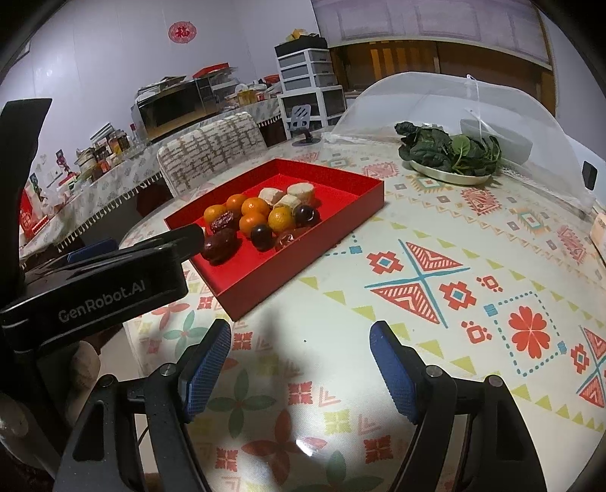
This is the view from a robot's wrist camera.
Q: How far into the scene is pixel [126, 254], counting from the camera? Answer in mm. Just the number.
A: 73
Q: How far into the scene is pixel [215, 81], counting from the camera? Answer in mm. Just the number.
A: 1299
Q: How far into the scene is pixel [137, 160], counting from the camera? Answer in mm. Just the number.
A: 938
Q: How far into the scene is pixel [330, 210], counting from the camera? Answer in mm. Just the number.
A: 295
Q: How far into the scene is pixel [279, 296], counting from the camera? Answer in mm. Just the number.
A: 210
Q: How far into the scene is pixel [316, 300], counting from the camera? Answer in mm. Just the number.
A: 199
